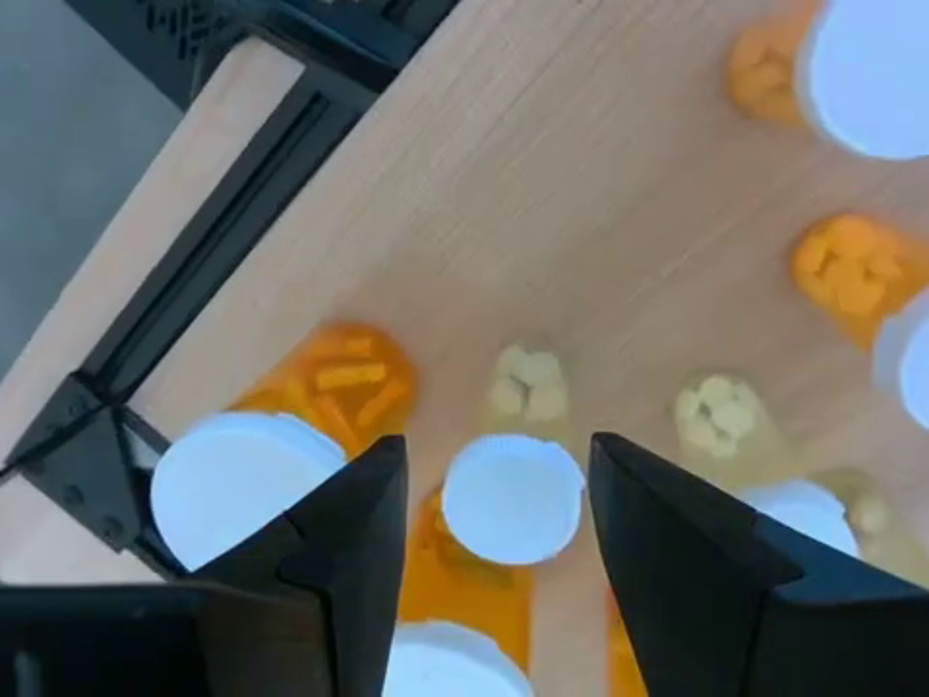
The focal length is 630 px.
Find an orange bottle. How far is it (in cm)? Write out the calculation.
Location: (866, 268)
Endpoints: (832, 318), (911, 235)
Span in the image = √((911 - 832)² + (318 - 235)²) = 115 px
Actual span ≈ 2.5 cm
Depth = focal length × actual span / span in the image = 630 × 2.5 / 115 = 13.7 cm
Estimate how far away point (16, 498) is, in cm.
29.7
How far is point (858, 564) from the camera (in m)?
0.062
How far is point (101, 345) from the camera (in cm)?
23.3
